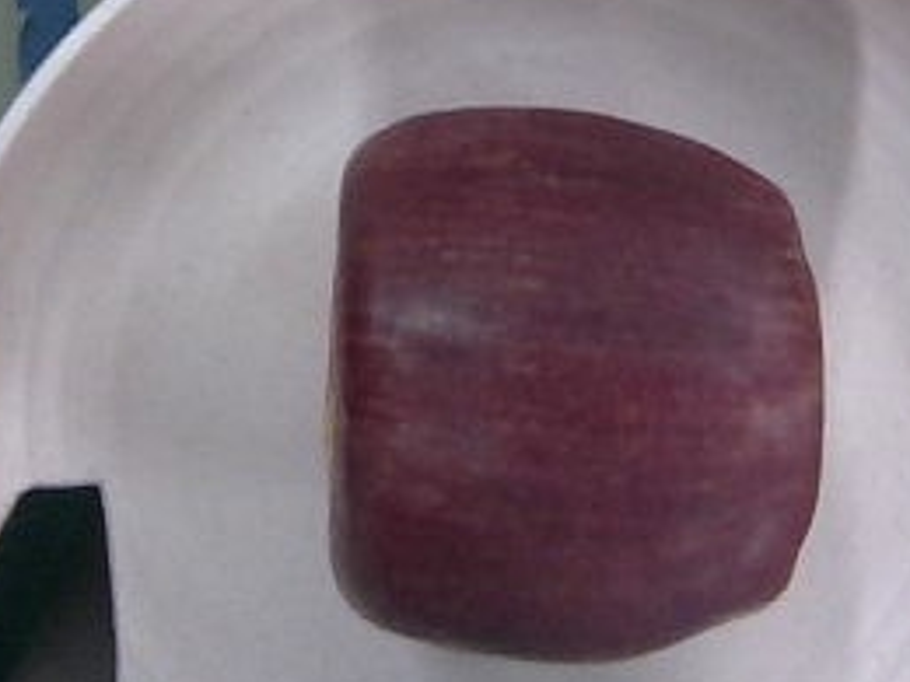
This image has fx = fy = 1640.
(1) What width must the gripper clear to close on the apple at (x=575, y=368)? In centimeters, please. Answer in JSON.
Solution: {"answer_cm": 6.0}
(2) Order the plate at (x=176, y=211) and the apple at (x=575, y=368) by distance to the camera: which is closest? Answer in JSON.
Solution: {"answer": "apple"}
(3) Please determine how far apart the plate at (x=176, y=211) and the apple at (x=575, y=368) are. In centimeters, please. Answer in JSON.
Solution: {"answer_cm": 8.9}
